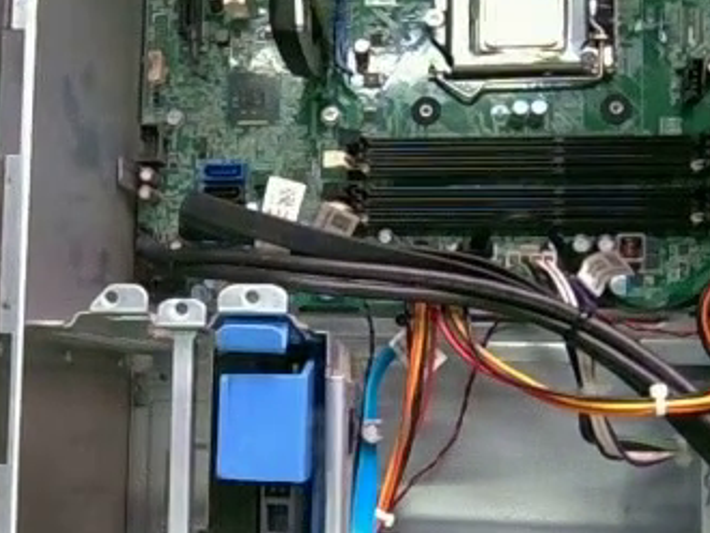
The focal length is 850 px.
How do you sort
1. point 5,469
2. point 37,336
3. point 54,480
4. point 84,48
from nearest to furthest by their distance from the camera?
1. point 5,469
2. point 37,336
3. point 54,480
4. point 84,48

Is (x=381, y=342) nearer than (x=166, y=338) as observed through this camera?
No

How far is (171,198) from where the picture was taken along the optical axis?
1.175 feet

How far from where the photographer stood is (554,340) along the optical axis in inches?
13.99

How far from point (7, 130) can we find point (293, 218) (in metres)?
0.101

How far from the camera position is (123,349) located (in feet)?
1.090

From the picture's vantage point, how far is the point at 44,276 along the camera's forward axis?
0.882 ft

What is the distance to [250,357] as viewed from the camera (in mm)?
209

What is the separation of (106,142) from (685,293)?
0.758 feet

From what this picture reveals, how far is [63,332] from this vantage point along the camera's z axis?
9.36 inches

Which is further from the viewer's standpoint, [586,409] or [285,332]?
[586,409]

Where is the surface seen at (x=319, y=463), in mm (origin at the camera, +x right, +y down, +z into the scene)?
(-9, 50, 212)

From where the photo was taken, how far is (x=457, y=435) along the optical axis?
1.154 feet

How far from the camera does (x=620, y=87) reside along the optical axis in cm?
35.5

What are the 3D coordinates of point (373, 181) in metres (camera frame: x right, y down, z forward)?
(0.007, -0.033, 0.350)

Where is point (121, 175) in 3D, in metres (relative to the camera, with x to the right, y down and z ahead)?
(-0.094, -0.036, 0.341)

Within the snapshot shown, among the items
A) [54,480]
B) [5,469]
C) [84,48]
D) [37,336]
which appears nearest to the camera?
[5,469]

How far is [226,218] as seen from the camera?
287 millimetres

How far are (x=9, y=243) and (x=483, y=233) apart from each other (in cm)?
19.4

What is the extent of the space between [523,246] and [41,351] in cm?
17.9

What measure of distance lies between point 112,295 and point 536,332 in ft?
0.649

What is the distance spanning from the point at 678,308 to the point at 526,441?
3.10 inches

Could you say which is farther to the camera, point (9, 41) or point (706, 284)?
point (706, 284)
